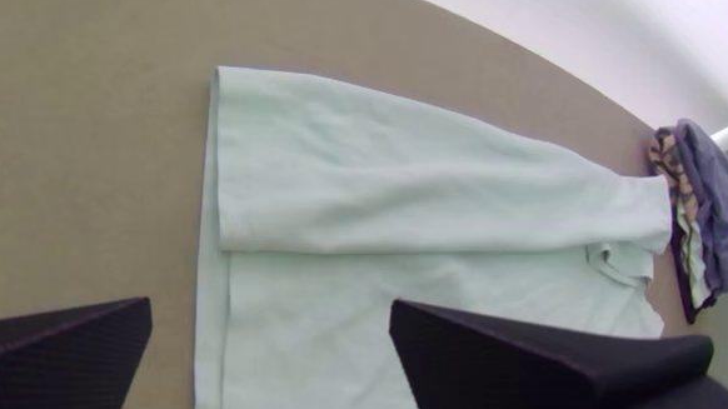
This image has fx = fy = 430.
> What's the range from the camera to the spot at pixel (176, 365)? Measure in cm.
25.2 cm
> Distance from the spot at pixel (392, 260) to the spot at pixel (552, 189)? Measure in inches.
8.7 in
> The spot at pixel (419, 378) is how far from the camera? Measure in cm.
9.7 cm
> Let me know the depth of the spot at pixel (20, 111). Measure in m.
0.245 m
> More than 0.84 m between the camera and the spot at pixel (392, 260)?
no
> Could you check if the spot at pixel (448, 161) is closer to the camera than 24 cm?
no
